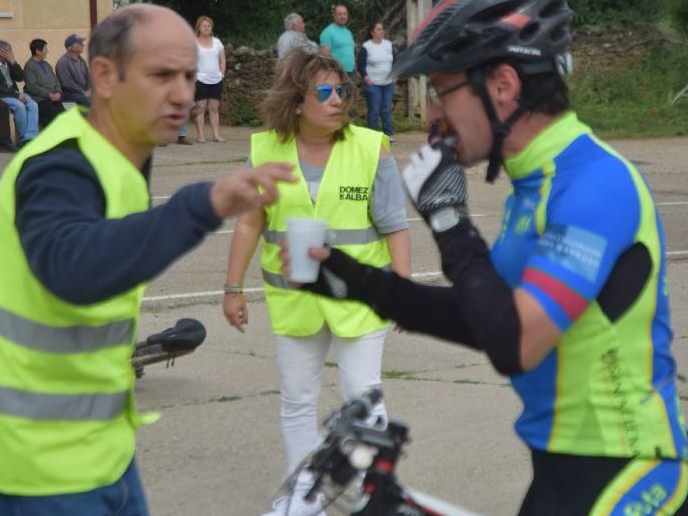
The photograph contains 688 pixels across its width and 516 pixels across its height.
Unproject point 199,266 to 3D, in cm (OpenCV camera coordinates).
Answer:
(-119, 7, 1099)

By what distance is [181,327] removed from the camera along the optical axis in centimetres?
659

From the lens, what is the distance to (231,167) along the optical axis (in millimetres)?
18708

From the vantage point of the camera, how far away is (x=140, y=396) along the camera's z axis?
7.20m

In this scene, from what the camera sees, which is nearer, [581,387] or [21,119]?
[581,387]

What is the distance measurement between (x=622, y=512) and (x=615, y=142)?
21.1m

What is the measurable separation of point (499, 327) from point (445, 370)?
535cm

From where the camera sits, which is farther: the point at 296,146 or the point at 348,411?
the point at 296,146

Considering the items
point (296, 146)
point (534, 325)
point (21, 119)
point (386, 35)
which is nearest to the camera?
point (534, 325)

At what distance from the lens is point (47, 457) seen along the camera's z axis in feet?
9.44

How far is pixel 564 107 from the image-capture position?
279 cm

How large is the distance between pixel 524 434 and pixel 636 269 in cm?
45

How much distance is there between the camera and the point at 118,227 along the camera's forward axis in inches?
103

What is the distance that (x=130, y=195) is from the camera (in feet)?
9.53

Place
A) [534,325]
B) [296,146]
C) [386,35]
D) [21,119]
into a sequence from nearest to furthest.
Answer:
[534,325] → [296,146] → [21,119] → [386,35]

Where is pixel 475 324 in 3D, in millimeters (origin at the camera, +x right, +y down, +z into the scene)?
(248, 125, 2519)

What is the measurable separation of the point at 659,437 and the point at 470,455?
356 centimetres

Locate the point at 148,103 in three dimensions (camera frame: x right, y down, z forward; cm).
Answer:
(-43, -34, 293)

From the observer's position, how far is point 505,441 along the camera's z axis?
6.42 m

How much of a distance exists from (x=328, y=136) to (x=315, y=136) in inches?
2.2

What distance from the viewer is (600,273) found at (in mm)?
2510

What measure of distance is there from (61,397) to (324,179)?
2660 millimetres
